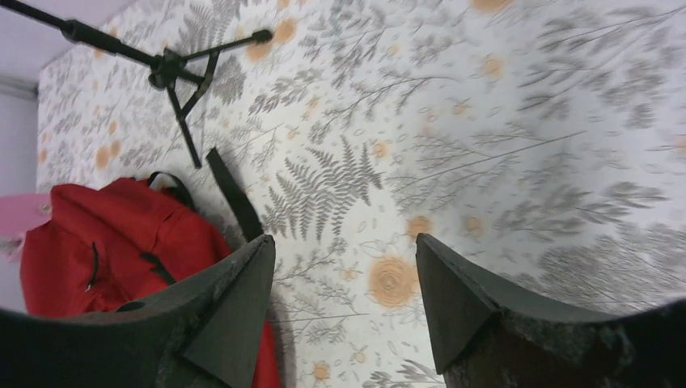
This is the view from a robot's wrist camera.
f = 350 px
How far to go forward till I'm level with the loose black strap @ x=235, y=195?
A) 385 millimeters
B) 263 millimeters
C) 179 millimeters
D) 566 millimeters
C
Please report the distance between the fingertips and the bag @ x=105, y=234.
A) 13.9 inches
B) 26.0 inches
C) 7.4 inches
A
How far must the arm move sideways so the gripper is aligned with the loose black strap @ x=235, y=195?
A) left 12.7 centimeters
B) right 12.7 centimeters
A
